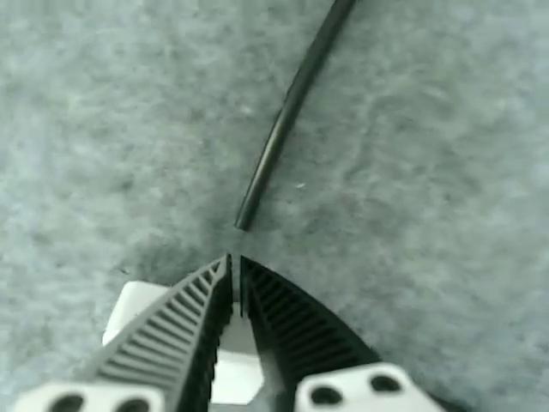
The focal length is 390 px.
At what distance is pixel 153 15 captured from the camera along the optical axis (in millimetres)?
111

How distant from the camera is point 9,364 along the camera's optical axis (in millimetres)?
136

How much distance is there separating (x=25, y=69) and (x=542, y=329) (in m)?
0.197

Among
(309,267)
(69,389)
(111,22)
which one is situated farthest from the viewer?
(309,267)

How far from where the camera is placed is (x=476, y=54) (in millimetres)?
119

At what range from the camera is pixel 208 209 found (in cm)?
12.6

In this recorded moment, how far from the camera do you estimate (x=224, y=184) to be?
12.5cm

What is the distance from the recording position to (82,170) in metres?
0.121

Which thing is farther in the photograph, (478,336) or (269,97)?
(478,336)

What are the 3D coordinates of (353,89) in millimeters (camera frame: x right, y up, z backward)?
(25, 36, -120)

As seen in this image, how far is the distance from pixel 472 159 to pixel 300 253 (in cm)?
6.4

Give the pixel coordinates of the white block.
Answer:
(138, 304)

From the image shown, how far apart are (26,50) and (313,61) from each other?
0.083 metres

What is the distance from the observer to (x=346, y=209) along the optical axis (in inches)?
5.08

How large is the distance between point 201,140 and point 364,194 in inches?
2.19

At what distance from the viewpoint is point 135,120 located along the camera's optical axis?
118 millimetres

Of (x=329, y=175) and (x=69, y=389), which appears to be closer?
(x=69, y=389)

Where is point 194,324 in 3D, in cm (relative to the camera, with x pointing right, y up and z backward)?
(-1.9, -2.8, -9.2)
